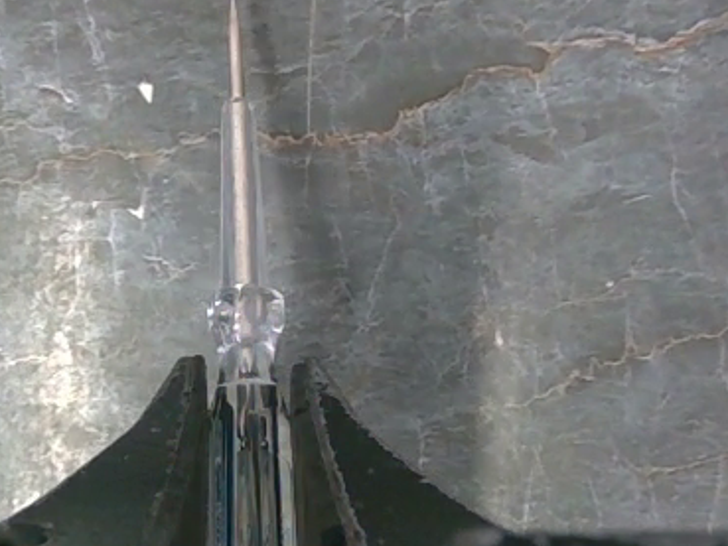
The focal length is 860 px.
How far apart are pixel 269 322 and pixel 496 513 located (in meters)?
0.063

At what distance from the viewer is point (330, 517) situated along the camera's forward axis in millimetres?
80

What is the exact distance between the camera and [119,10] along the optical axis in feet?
0.544

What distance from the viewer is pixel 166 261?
16.7 centimetres

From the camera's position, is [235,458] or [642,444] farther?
[642,444]

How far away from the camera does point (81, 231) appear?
6.60 inches

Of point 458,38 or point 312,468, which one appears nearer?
point 312,468

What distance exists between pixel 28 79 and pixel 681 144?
0.416 feet

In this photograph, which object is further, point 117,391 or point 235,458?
point 117,391

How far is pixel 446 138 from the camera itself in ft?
0.543

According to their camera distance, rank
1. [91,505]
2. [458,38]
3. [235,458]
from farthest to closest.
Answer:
[458,38]
[235,458]
[91,505]

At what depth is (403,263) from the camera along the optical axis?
0.167 meters

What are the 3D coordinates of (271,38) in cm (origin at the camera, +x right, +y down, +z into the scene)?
(-1.8, -4.6, 16.5)

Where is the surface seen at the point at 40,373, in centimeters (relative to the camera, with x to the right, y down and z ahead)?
(-6.7, 2.1, 16.9)

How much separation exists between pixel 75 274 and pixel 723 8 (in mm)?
133

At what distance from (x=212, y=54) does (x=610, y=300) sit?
0.090m

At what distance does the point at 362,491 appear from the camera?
0.088m

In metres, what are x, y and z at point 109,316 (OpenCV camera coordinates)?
(-0.052, 0.009, 0.168)

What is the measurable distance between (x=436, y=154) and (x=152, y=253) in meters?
0.059

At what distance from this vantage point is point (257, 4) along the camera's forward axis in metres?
0.165

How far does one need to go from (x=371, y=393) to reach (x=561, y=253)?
0.045 m

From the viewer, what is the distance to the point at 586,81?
0.540 feet

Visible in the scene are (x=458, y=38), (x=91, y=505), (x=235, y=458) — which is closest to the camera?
(x=91, y=505)
